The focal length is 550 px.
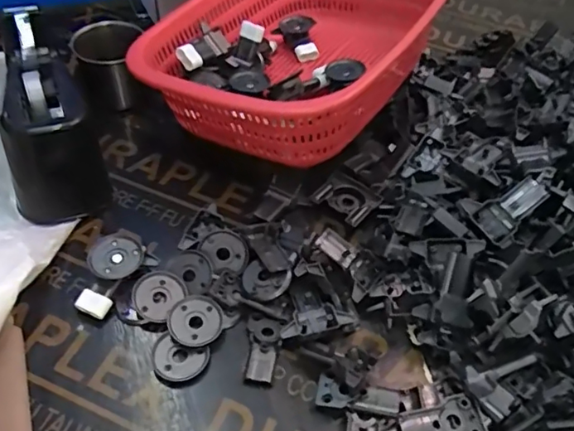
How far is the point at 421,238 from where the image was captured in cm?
45.8

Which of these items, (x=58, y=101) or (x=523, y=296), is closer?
(x=523, y=296)

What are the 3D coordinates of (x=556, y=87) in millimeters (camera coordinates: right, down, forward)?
(279, -132, 568)

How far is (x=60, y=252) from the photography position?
1.542ft

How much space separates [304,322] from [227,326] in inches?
2.44

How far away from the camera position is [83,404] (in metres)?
0.392

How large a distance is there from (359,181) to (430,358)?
0.608 ft

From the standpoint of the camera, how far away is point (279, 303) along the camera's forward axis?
0.446 metres

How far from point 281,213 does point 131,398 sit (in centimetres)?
20.3

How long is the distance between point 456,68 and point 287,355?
0.384m

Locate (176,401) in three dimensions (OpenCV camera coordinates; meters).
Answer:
(-0.080, 0.135, 0.399)

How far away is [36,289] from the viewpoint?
44.9 cm

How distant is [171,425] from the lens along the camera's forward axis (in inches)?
15.20

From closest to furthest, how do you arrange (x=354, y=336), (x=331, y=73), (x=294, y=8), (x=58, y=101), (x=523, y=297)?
1. (x=523, y=297)
2. (x=354, y=336)
3. (x=58, y=101)
4. (x=331, y=73)
5. (x=294, y=8)

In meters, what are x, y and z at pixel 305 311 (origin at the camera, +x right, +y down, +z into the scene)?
(0.015, 0.077, 0.443)

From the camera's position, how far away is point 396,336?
17.59 inches

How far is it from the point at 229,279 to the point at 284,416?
0.120m

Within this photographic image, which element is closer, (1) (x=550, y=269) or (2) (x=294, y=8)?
(1) (x=550, y=269)

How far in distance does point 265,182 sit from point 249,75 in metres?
0.134

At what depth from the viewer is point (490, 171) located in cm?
47.9

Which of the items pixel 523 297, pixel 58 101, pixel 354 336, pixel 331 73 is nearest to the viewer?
pixel 523 297

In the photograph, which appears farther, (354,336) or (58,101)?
(58,101)

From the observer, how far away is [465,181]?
496mm
